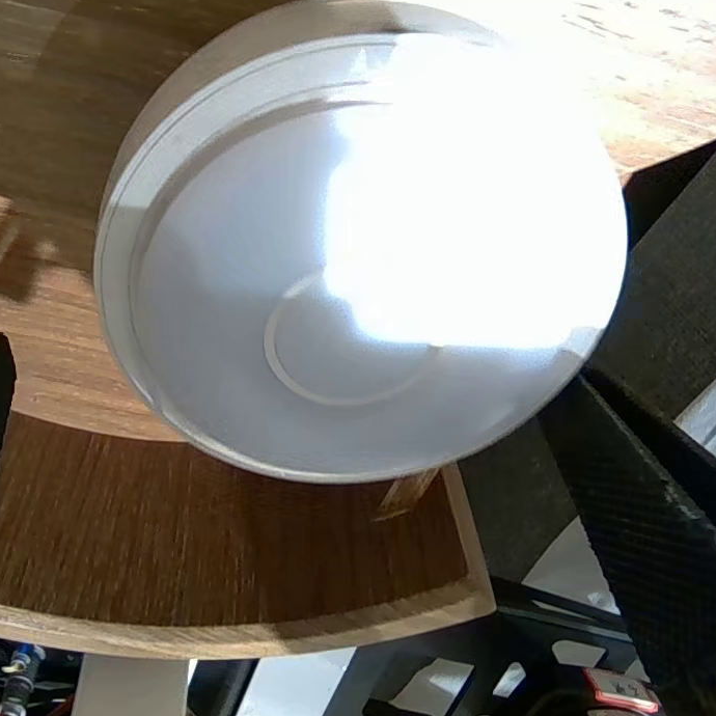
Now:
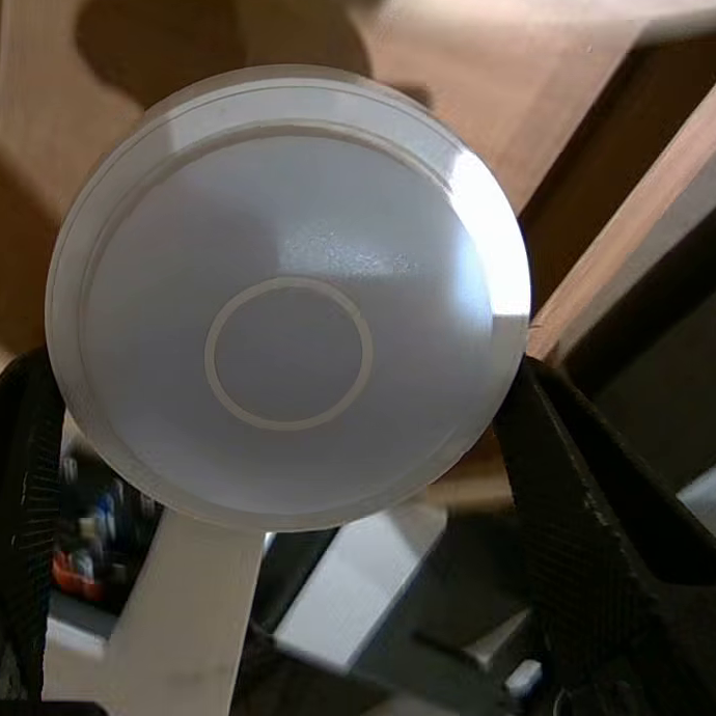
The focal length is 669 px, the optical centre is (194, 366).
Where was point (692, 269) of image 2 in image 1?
hidden
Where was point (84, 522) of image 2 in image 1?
[7, 669]
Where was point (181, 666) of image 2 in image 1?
out of view
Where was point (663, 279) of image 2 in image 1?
hidden
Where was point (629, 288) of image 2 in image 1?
hidden
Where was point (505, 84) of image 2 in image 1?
hidden
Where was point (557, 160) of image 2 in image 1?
hidden
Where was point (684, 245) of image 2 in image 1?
hidden
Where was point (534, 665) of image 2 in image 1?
out of view
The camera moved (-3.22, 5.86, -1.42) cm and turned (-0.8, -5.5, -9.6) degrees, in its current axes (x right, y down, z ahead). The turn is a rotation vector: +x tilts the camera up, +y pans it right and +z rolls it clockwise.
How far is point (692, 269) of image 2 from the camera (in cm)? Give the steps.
Same point in image 1: hidden, so can't triangulate
Estimated depth ≈ 73.9 cm
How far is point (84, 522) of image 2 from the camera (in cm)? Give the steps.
Same point in image 1: (7, 669)
Lens distortion: small
Without the rotation = (7, 669) rotated by (0.8, 5.5, 9.6) degrees = (30, 621)
Disparity in y = 621 − 522 = 99 px
Pixels from centre = 621 − 366 = 255 px
Depth = (focal length × move down − pixels from centre × move ahead) / disparity = (669 × 5.86 − 255 × (-1.42)) / 99 = (3920.34 − (-362.1)) / 99 = 4282.44 / 99 = 43.3 cm
